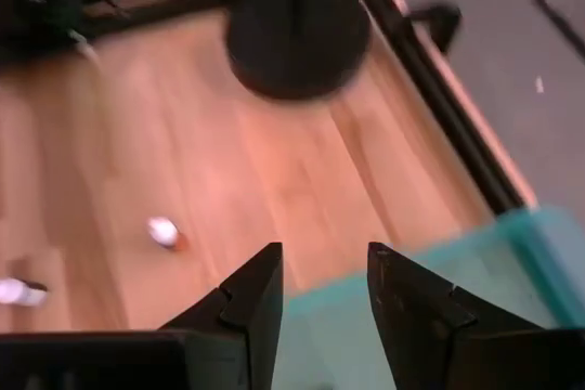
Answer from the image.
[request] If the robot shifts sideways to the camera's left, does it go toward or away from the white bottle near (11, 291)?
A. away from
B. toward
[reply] B
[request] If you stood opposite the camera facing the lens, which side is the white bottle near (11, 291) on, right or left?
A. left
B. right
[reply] B
